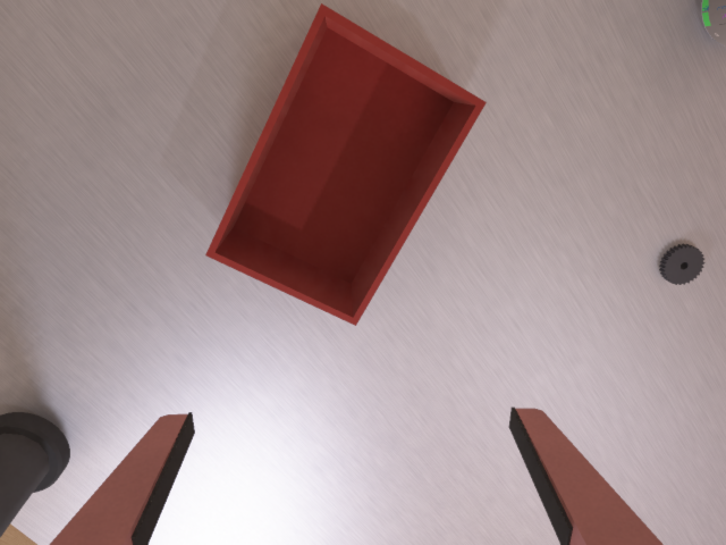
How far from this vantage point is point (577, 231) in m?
0.493

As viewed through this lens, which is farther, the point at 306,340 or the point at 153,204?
the point at 306,340

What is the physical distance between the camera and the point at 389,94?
0.440 meters

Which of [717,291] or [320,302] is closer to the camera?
[320,302]

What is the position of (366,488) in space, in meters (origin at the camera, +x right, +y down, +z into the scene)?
(0.004, 0.245, 0.587)

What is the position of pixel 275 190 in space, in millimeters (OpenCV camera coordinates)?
(-79, -74, 464)

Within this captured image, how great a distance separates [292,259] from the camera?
18.71 inches

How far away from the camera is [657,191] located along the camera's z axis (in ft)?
1.584

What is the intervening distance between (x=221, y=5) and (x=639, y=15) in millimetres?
343

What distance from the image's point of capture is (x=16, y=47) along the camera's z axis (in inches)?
16.45

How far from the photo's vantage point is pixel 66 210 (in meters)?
0.465

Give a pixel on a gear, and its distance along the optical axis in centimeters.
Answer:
(678, 258), 49.8 centimeters

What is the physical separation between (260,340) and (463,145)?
26.9 centimetres

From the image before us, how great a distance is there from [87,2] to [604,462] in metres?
0.677

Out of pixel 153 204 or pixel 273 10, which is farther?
pixel 153 204

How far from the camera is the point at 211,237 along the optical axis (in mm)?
479

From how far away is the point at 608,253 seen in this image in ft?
1.647

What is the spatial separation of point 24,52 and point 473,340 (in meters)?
0.472

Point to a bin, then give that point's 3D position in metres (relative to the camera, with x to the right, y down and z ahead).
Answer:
(343, 168), at (-0.018, -0.092, 0.460)
